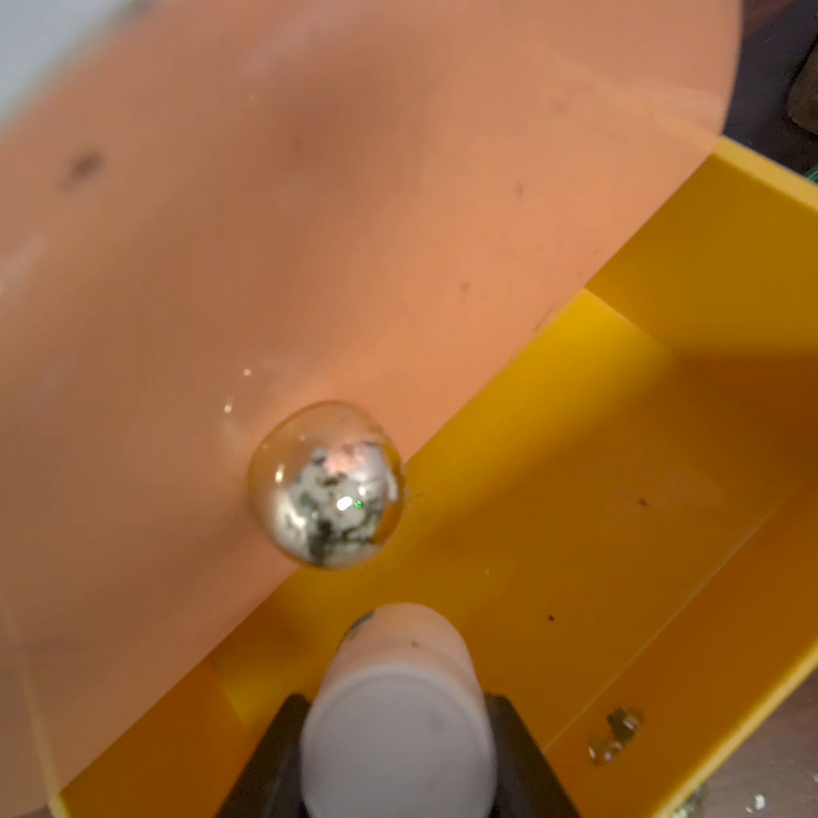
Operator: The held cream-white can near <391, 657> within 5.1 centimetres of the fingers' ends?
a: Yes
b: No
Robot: a
